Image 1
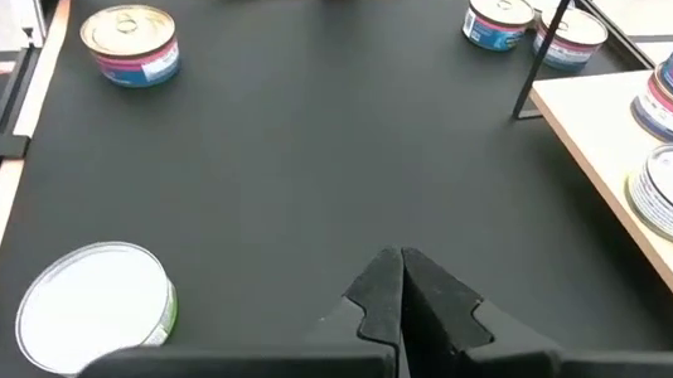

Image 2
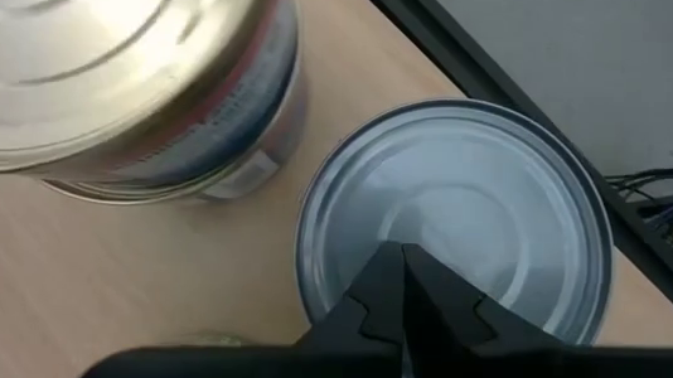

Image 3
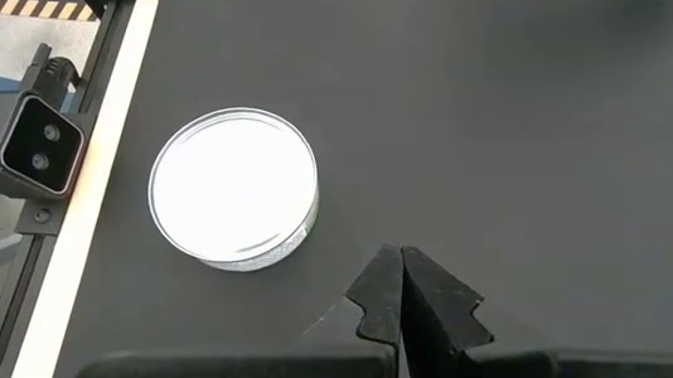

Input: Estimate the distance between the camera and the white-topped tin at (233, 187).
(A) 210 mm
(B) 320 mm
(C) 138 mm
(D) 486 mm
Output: (A)
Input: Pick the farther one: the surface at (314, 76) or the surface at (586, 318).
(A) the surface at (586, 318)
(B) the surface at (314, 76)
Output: (B)
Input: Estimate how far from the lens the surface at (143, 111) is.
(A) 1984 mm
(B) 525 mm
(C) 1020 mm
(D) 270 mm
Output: (D)
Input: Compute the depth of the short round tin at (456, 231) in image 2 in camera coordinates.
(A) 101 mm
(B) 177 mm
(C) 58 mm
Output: (A)
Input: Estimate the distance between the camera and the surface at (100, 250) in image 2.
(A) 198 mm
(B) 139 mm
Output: (B)
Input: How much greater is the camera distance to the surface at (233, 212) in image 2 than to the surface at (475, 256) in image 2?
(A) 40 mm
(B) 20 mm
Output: (A)
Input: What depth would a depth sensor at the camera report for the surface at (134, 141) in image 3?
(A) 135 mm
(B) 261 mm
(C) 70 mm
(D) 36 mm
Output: (B)
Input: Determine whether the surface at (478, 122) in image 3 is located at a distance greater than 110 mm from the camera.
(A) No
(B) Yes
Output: (B)
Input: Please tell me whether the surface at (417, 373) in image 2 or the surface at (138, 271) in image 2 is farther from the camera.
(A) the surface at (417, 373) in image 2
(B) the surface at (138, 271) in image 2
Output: (B)
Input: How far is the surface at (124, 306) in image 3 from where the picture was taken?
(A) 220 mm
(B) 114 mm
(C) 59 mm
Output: (A)
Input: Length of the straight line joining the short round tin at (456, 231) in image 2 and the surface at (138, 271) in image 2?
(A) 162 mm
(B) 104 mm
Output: (B)
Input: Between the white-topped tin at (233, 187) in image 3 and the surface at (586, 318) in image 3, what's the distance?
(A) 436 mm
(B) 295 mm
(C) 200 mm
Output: (C)
